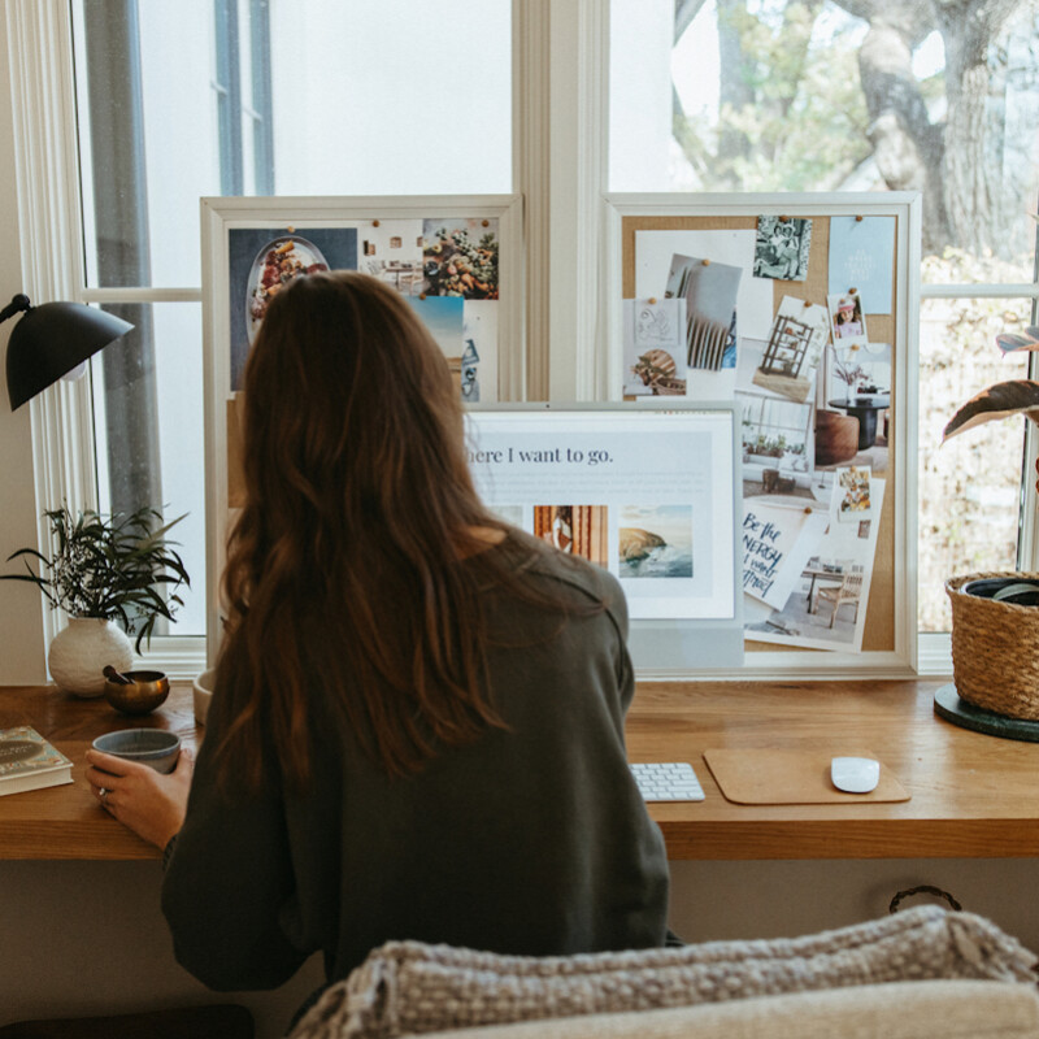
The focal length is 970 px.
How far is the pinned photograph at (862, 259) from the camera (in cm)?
158.4
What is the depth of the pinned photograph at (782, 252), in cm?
157.6
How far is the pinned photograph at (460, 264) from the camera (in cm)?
157.6
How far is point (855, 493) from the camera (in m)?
1.582
